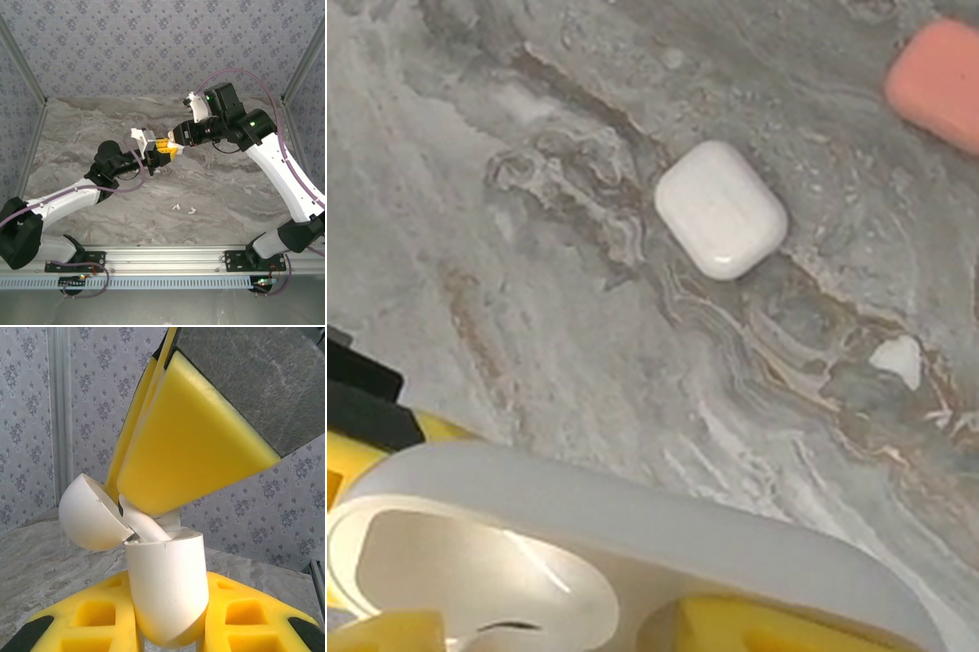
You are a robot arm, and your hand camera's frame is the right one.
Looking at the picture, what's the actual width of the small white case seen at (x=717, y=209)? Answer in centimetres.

5.7 cm.

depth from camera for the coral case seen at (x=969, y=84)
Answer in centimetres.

39.9 cm.

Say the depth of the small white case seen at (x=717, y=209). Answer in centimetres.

43.5 cm.

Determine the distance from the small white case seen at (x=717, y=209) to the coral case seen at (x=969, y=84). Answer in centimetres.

11.1 cm.

